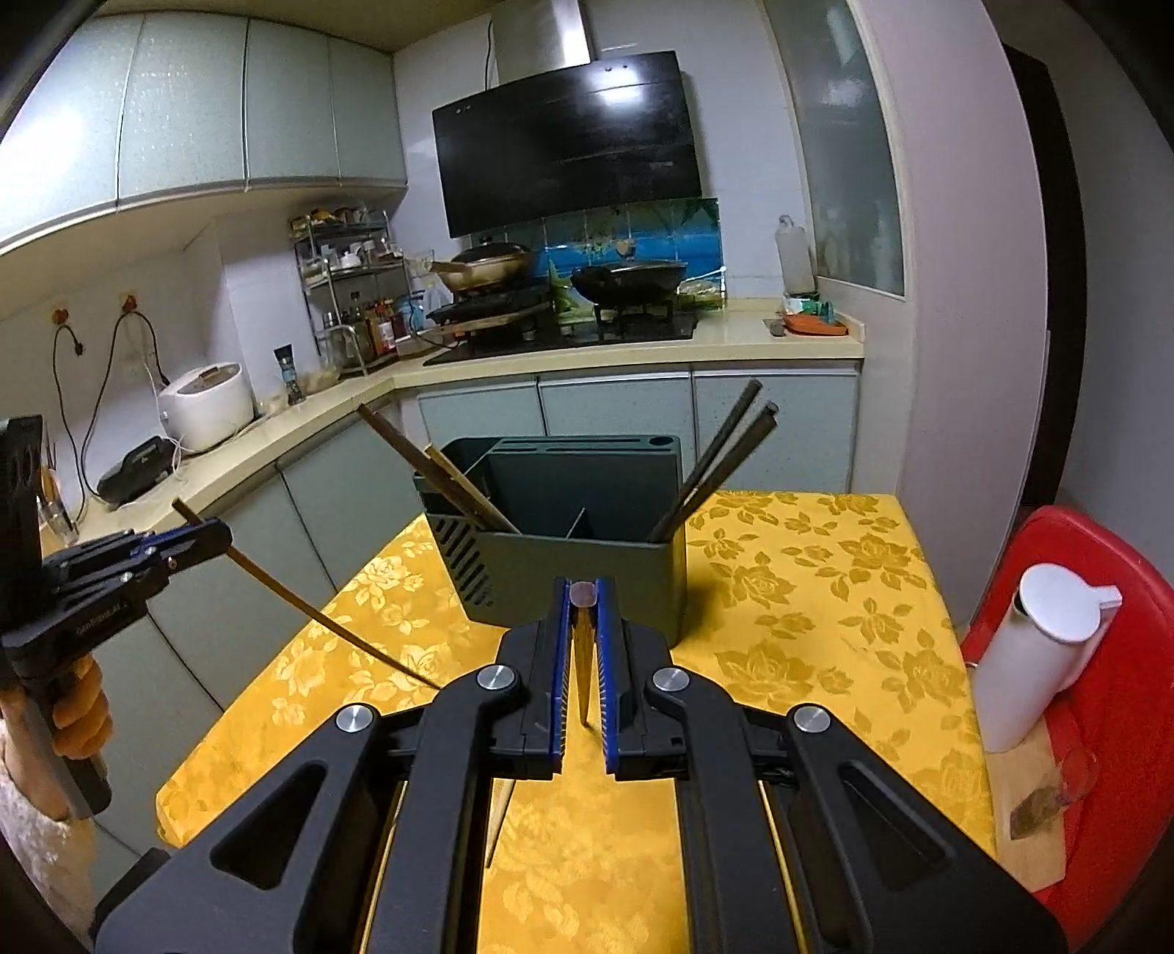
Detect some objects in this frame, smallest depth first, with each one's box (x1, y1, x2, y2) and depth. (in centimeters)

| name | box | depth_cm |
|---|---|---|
| dark green utensil holder | [416, 436, 685, 645] | 36.1 |
| black wok | [570, 261, 687, 309] | 103.1 |
| metal spice rack | [291, 212, 411, 376] | 113.7 |
| black gas stove | [424, 280, 696, 366] | 119.8 |

